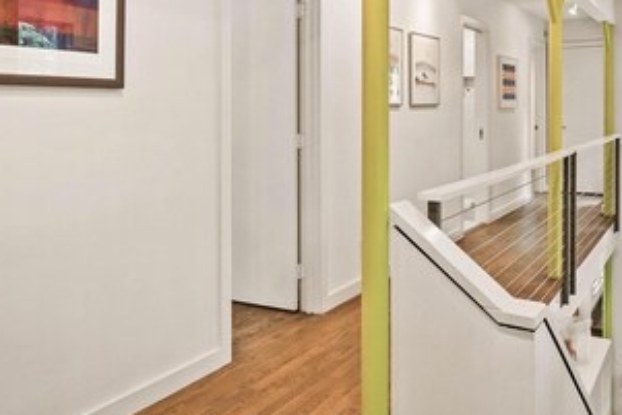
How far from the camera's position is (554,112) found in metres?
4.39

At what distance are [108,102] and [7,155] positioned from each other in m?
0.46

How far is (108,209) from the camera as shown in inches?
104

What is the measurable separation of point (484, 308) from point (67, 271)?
155 centimetres

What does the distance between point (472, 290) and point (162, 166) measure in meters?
1.51

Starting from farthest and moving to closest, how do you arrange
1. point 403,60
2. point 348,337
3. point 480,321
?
point 403,60
point 348,337
point 480,321

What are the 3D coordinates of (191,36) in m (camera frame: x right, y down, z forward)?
(-0.55, -0.80, 2.92)

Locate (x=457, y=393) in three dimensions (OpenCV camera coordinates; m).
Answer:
(0.49, 0.60, 2.12)

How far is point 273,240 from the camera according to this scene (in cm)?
409

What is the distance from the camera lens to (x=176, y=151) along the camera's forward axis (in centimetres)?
293

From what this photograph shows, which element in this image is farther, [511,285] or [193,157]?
[511,285]

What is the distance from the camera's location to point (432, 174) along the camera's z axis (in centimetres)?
527

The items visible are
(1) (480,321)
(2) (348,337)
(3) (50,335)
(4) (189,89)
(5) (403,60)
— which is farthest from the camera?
(5) (403,60)

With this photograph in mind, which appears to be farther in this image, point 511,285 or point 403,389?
point 511,285

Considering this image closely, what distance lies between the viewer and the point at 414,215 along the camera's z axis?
7.15ft

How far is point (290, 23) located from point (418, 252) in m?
2.18

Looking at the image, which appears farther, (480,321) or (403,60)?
(403,60)

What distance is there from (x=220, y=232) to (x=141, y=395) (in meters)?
0.79

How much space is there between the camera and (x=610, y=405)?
7.01m

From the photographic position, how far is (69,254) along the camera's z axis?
2.53m

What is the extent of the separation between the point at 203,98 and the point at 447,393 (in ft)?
5.66

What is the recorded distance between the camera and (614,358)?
7.66 m

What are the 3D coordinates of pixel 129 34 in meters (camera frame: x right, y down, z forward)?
(-0.75, -0.73, 2.65)
